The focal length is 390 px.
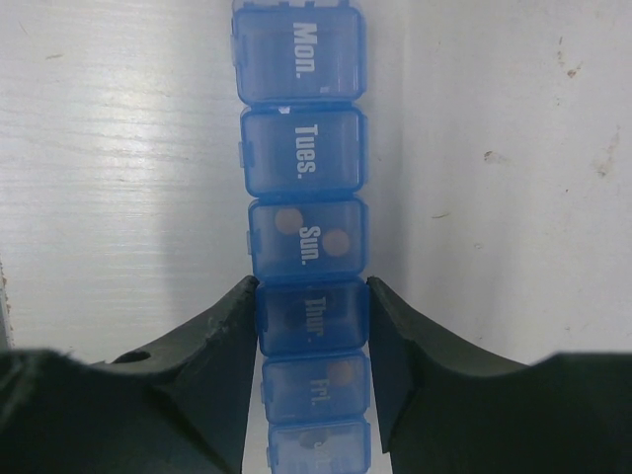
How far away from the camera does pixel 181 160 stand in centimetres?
13.9

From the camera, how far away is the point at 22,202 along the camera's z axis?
0.451 feet

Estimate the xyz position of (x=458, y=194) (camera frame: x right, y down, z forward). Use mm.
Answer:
(56, -18, 151)

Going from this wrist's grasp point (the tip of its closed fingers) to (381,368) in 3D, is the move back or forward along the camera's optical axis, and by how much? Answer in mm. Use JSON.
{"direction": "back", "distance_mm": 36}

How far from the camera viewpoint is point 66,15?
0.12m

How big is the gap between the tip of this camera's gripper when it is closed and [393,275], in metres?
0.03

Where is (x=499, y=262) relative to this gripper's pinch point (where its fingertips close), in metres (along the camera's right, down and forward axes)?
(0.077, -0.008, 0.010)

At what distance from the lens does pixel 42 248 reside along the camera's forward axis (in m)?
0.14

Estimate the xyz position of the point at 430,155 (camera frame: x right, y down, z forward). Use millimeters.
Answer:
(43, -32, 147)

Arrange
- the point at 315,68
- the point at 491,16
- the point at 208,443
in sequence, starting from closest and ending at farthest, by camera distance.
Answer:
the point at 208,443
the point at 315,68
the point at 491,16

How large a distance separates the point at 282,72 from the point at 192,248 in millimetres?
73

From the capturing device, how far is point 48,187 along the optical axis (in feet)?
0.45

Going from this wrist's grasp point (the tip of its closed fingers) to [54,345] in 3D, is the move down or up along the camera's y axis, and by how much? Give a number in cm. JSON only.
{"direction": "down", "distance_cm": 2.4}

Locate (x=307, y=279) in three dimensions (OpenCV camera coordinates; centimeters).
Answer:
(-0.3, 1.4, 13.1)

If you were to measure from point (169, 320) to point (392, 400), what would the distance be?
9.6 cm

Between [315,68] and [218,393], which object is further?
[315,68]

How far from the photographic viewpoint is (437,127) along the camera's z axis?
145mm

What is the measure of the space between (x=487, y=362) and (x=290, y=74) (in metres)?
0.09

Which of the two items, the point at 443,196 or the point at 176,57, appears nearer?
the point at 176,57

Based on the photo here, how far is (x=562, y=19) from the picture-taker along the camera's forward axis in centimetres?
13.9

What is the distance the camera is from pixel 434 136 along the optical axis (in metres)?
0.14

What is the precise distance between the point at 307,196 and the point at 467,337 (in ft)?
0.32

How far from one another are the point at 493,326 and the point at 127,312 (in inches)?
6.00

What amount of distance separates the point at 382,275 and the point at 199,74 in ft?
0.33

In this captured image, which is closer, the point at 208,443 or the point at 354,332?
the point at 208,443

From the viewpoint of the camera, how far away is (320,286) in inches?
5.14

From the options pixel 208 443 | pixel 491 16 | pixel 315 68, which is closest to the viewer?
pixel 208 443
